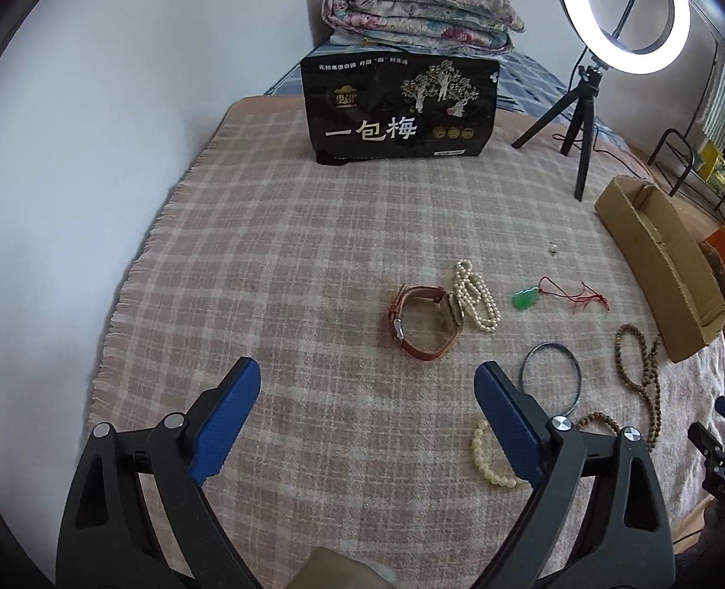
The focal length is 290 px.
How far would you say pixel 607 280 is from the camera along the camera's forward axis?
246mm

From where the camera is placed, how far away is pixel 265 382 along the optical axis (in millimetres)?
211

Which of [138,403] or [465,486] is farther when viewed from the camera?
[138,403]

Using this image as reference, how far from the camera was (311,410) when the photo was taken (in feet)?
0.659

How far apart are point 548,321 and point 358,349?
17.8cm

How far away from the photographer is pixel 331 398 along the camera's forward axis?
0.205 metres

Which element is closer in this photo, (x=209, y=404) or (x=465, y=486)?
(x=209, y=404)

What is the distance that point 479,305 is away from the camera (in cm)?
24.0

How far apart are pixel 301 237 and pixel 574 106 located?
0.954 meters

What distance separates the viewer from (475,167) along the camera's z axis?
0.336 metres

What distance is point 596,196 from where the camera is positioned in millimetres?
320

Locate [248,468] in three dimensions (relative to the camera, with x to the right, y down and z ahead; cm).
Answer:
(-8.6, 13.4, 17.8)

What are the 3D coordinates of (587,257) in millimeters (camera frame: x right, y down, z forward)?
(267, -41, 263)

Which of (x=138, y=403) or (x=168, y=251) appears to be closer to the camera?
(x=138, y=403)

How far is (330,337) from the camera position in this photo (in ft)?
0.748

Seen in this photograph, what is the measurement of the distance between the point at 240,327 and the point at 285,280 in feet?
0.193

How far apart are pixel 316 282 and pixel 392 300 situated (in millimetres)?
68

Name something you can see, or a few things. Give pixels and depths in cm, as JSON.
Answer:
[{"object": "watch", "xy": [426, 323], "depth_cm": 23.2}]
